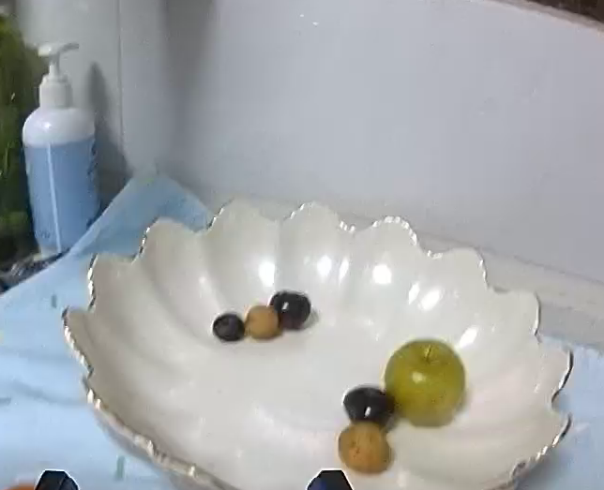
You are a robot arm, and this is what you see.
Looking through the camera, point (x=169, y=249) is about 39 centimeters away.
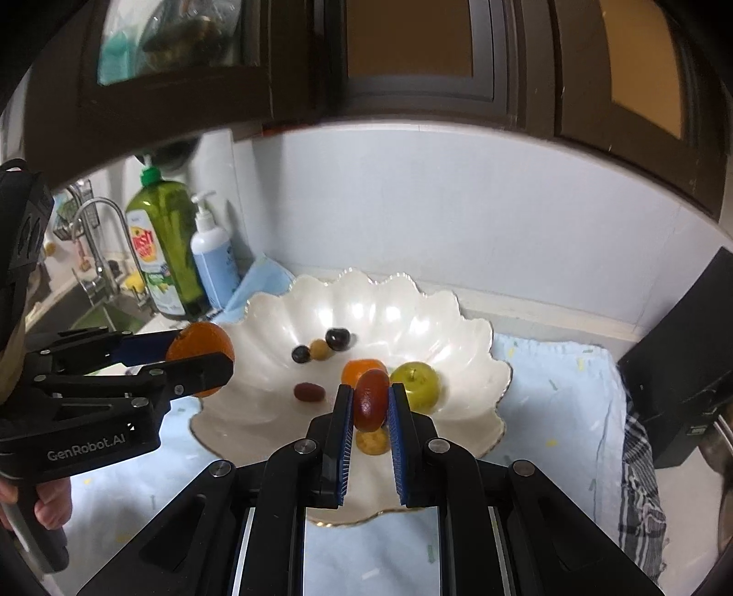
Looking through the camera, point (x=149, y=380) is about 9 centimeters away.
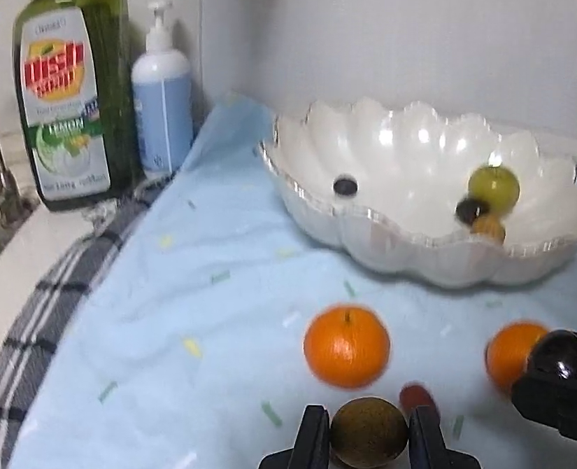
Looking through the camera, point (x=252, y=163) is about 46 centimeters away.
